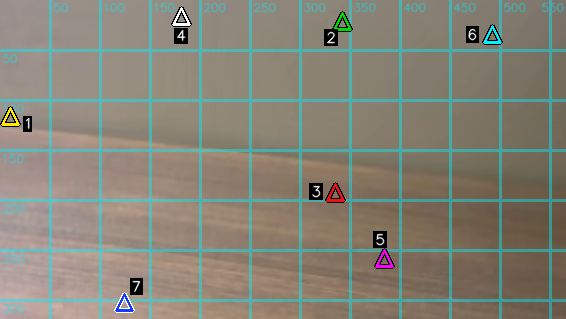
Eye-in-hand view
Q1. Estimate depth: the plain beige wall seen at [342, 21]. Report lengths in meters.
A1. ~0.581 meters

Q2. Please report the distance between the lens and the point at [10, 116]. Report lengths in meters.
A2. ~0.725 meters

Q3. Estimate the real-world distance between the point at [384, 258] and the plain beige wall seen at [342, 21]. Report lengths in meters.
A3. ~0.280 meters

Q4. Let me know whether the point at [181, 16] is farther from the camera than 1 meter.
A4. No

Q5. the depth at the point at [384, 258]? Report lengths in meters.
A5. ~0.445 meters

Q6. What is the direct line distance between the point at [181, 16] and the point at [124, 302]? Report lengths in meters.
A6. ~0.357 meters

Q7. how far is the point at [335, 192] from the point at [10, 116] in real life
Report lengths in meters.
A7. ~0.460 meters

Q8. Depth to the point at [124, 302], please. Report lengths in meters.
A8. ~0.391 meters

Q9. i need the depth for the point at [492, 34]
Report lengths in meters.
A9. ~0.550 meters

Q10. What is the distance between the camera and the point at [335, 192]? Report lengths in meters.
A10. ~0.563 meters

